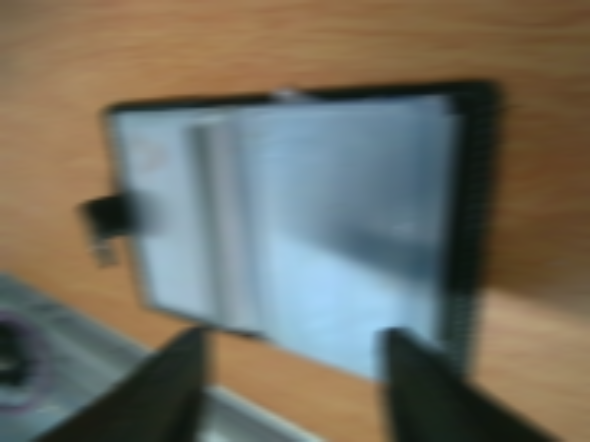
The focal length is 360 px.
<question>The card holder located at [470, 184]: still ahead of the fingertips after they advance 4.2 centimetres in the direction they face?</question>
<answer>no</answer>
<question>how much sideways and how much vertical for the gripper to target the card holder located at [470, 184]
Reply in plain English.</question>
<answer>4.9 centimetres right and 3.6 centimetres up in the end effector's frame.</answer>
